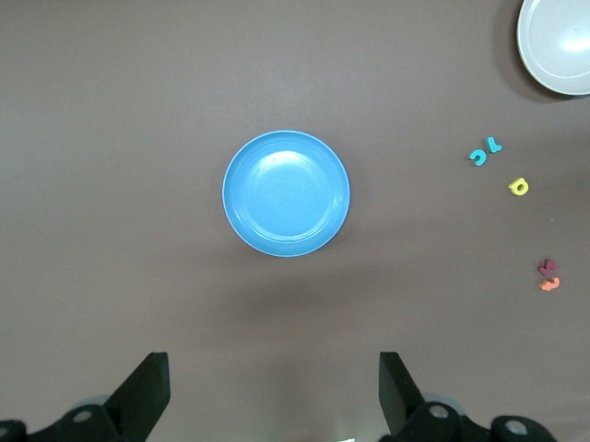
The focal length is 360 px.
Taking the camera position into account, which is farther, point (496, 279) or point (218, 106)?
point (496, 279)

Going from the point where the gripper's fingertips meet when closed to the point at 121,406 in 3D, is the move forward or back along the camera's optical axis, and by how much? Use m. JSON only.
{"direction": "back", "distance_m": 0.050}

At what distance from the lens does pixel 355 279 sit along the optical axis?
60.7cm

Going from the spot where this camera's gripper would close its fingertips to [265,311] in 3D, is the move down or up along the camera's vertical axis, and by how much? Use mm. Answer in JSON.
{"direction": "down", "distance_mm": 87}

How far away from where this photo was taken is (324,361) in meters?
0.636

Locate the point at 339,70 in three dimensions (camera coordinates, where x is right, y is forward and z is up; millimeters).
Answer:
(64, 543, 236)

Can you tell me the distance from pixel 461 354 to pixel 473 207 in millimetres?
267

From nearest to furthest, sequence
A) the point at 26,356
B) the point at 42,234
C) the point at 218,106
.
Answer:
the point at 218,106 < the point at 42,234 < the point at 26,356

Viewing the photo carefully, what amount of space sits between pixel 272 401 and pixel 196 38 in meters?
0.626

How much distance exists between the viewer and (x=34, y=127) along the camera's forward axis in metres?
0.555

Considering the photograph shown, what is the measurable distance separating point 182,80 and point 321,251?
34.6cm

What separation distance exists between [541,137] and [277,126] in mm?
421

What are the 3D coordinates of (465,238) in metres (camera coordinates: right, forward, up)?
(0.280, 0.596, -0.023)

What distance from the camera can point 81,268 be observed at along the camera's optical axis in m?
0.599

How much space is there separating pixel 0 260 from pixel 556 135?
935 millimetres

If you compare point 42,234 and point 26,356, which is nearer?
point 42,234

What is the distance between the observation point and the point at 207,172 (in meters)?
0.571

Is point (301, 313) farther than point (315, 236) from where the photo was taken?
Yes

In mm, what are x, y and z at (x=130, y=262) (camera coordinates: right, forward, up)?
(-281, 598, -64)

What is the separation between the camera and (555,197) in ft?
1.918

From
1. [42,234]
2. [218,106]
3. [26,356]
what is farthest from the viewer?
[26,356]

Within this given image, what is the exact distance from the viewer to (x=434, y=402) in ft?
0.361

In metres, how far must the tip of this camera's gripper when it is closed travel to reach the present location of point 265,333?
0.480

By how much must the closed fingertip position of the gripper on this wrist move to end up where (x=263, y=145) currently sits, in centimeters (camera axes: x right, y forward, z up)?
(-4.3, 38.5, 18.5)

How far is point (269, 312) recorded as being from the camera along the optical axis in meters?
0.617

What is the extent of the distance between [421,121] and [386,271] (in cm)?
25.0

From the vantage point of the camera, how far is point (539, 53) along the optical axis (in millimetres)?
536
